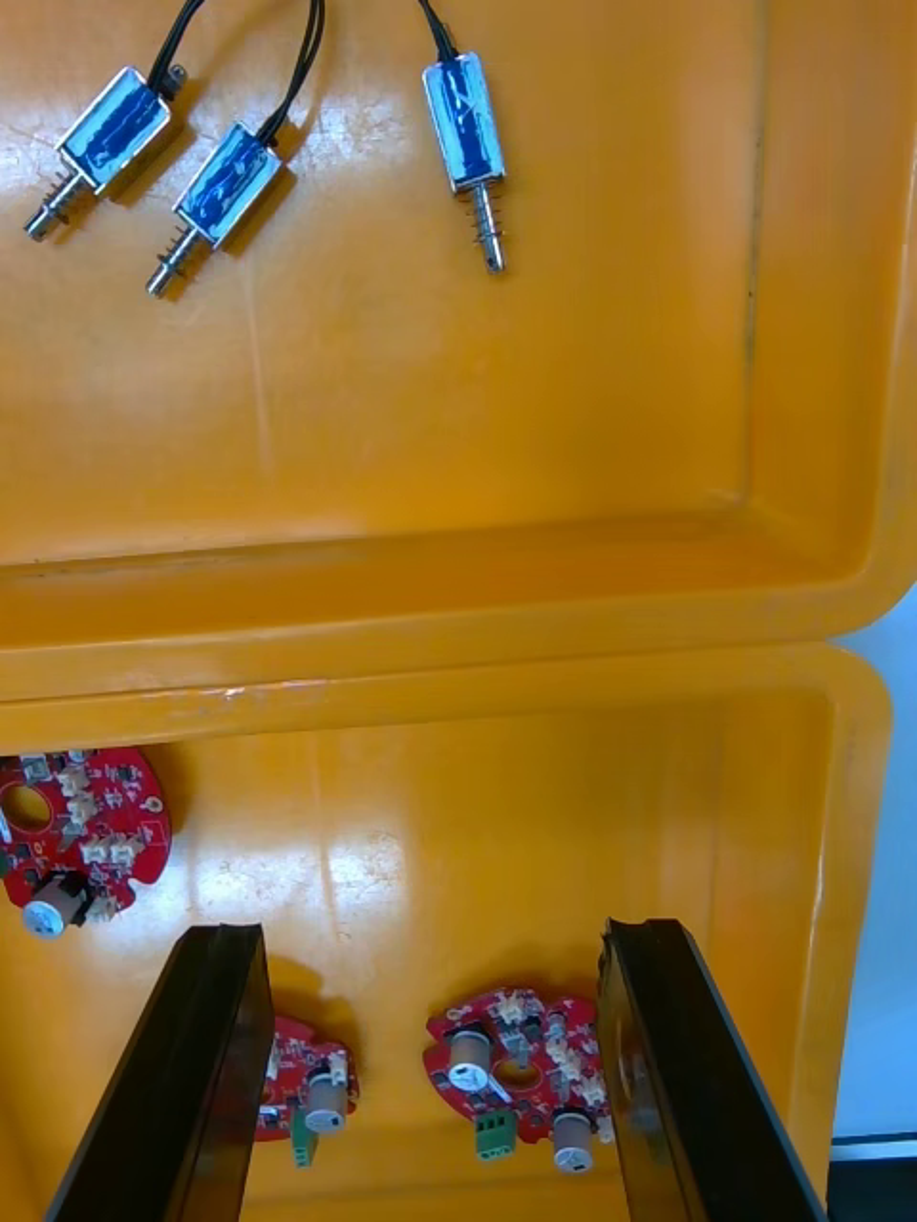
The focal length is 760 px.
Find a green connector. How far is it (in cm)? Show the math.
Position in the image: (495, 1135)
Edges: (496, 1112), (496, 1158)
Apparent size = 1158 − 1112 = 46 px
Physical size ≈ 1.8 cm
Depth = focal length × physical size ÷ apparent size = 760 × 1.8 ÷ 46 = 29.7 cm
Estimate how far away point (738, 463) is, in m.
0.236
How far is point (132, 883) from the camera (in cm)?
26.8
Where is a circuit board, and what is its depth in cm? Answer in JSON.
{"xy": [535, 1058], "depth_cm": 29.3}
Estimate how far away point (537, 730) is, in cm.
26.3
